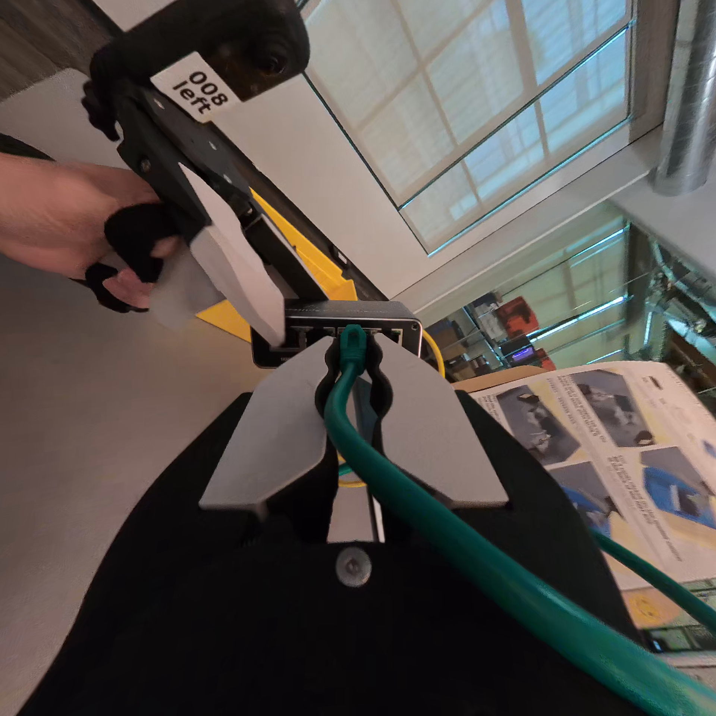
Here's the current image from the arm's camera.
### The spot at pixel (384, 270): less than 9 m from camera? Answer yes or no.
yes

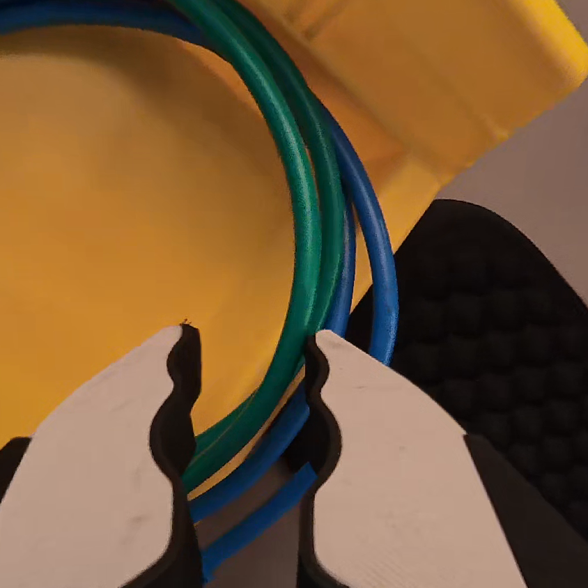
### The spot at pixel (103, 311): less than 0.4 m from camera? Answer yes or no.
yes

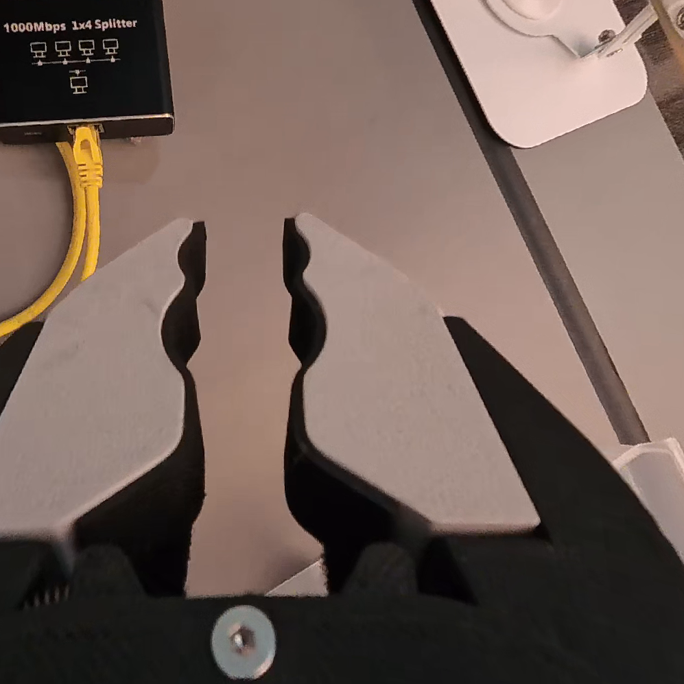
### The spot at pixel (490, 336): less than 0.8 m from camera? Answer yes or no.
yes

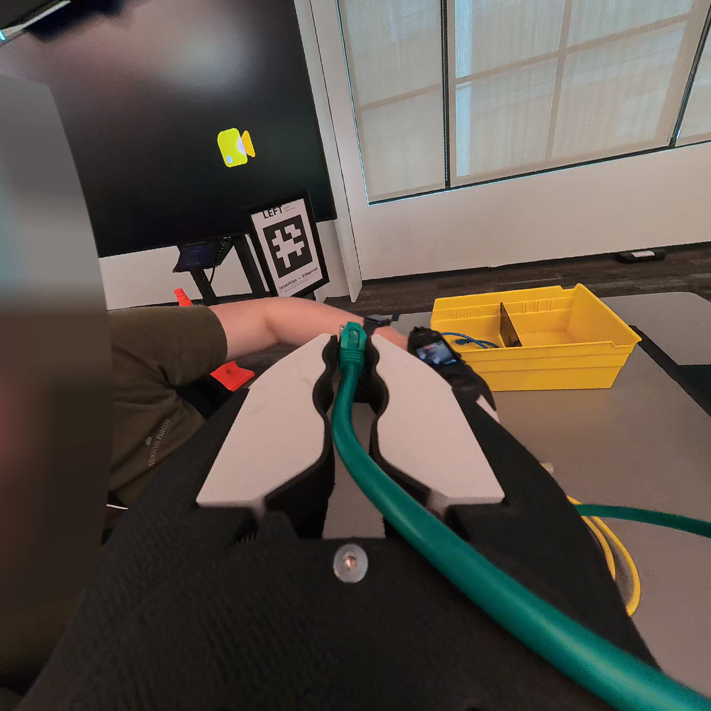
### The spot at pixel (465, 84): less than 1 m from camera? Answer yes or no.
no

